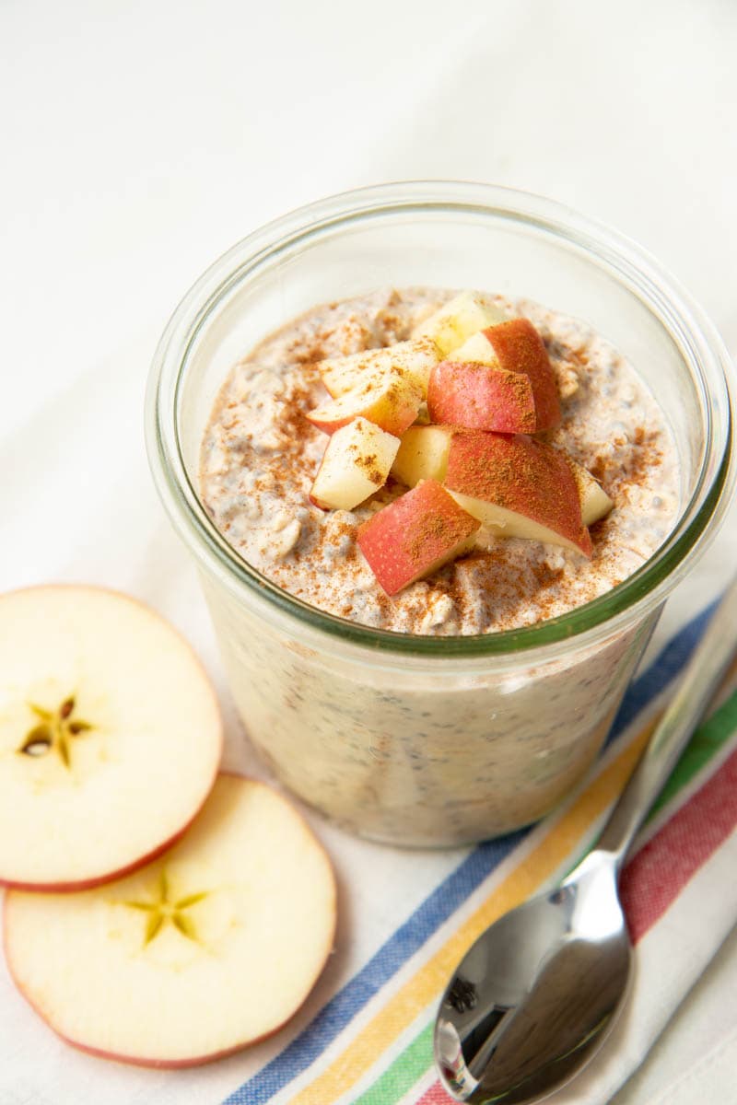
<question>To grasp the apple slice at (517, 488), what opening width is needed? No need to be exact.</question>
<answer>2 centimetres</answer>
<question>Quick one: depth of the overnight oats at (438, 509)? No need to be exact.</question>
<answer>35 centimetres</answer>
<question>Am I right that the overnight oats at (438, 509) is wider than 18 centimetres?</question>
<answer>No</answer>
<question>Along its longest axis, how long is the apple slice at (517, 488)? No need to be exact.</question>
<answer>3 centimetres</answer>
